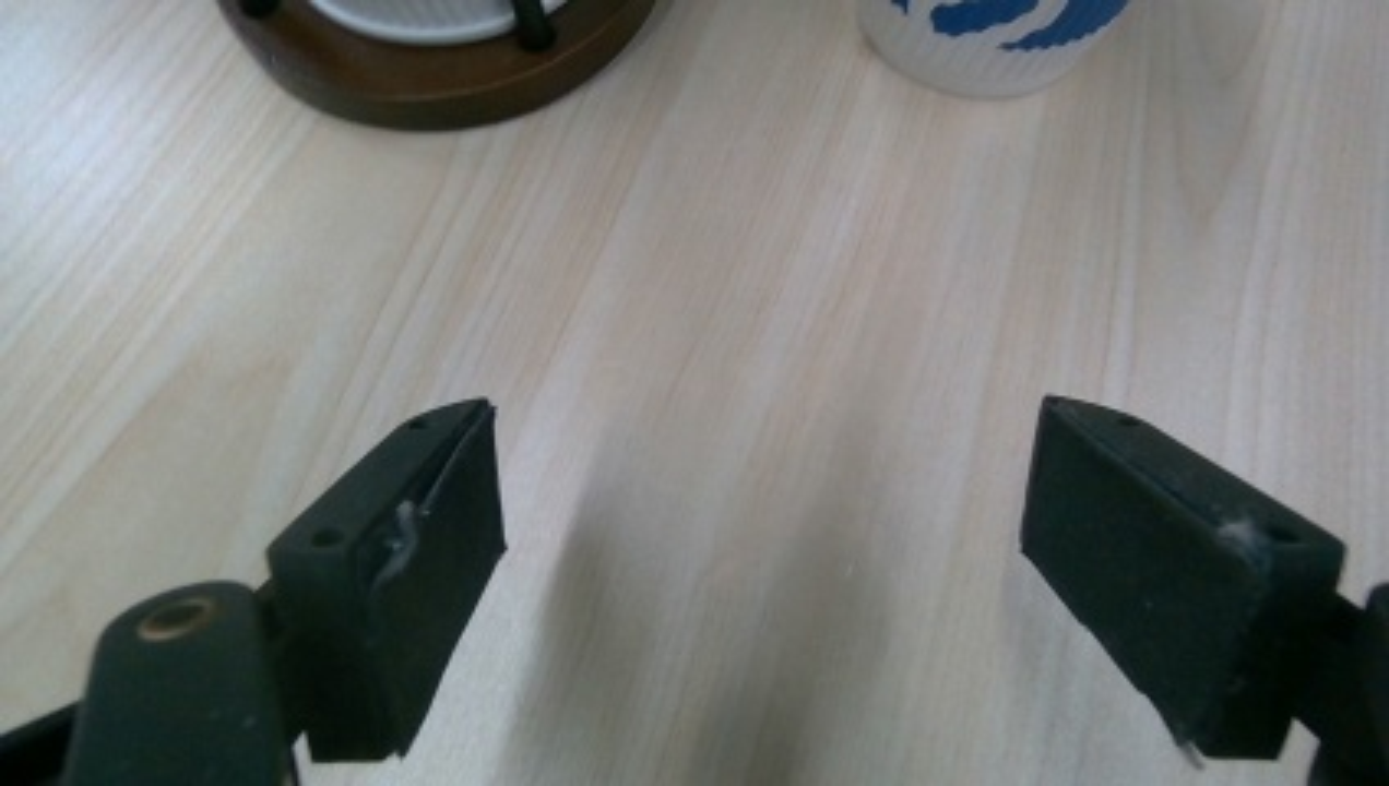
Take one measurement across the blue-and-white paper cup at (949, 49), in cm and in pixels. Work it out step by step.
Actual span ≈ 4.4 cm
Opposite edges: (876, 49), (1085, 49)
Span in the image = 1085 − 876 = 209 px
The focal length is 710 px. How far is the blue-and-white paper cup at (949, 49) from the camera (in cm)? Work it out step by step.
Distance = focal length × actual span ÷ span in the image = 710 × 4.4 ÷ 209 = 14.9 cm
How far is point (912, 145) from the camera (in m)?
0.16
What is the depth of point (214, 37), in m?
0.17
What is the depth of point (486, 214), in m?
0.15
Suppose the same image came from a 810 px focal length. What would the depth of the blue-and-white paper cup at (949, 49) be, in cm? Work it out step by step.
Distance = focal length × actual span ÷ span in the image = 810 × 4.4 ÷ 209 = 17.1 cm
